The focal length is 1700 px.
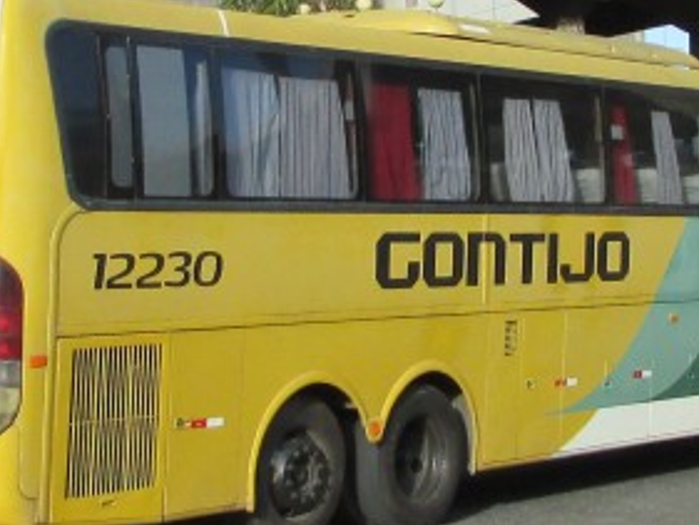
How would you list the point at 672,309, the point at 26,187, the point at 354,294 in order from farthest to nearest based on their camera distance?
the point at 672,309, the point at 354,294, the point at 26,187

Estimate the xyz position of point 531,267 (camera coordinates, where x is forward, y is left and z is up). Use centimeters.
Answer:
(1173, -125, -3)

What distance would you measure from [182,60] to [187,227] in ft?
3.09

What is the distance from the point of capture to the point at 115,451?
9.03 meters

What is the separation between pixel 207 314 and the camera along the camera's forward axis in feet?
31.3

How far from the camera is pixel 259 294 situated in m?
9.85

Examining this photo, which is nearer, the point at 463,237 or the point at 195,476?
the point at 195,476

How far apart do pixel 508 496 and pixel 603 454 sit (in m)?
1.33

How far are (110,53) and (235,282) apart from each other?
1507 mm

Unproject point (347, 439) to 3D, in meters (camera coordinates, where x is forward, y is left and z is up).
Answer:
(10.67, 0.02, -1.10)

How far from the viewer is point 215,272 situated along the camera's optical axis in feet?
31.4

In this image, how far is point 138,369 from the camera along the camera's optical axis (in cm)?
915

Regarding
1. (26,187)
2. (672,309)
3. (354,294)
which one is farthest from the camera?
(672,309)

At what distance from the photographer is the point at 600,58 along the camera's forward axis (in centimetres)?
1256

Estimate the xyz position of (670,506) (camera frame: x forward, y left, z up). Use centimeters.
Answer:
(1190, -222, -168)

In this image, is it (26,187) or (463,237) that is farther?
(463,237)

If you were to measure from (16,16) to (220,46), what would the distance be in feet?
4.64

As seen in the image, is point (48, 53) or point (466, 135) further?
point (466, 135)

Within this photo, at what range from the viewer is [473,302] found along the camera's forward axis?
445 inches

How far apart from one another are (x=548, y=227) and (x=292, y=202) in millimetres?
2479

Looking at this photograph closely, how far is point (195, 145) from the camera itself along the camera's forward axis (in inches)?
375

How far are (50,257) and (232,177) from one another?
144 centimetres

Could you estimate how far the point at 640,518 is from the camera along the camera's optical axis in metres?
11.4
